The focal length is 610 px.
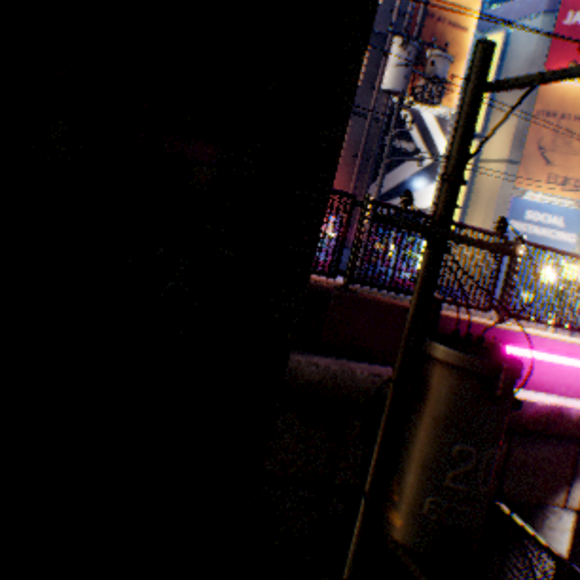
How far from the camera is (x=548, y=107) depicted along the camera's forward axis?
22.5m

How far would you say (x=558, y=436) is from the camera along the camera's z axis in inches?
344

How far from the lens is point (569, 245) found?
2245 cm

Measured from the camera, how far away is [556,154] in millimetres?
22487

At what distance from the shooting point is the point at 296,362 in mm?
7057
